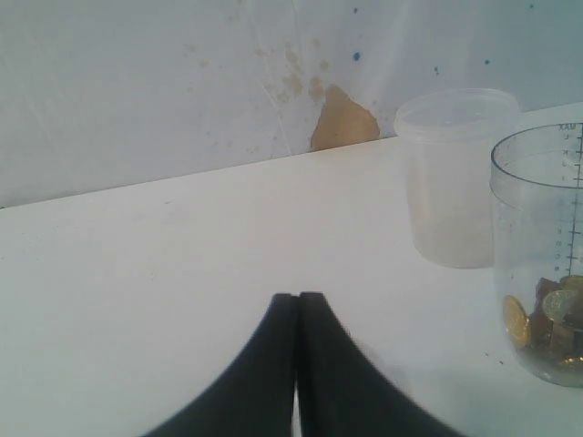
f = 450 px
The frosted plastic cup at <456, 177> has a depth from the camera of 35.9 cm.
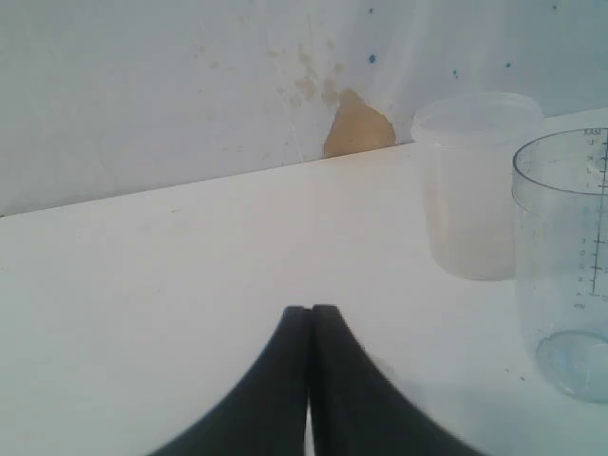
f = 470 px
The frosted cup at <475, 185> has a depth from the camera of 35.9 cm.
